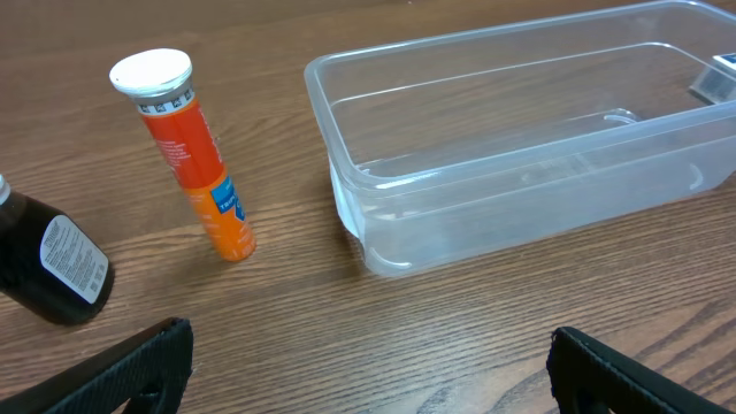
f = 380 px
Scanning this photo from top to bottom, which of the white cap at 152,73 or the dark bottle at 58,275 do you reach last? the dark bottle
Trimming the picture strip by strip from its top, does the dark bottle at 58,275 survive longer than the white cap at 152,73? yes
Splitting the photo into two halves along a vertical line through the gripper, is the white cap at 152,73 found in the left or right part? left
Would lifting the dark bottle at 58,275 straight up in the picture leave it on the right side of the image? no
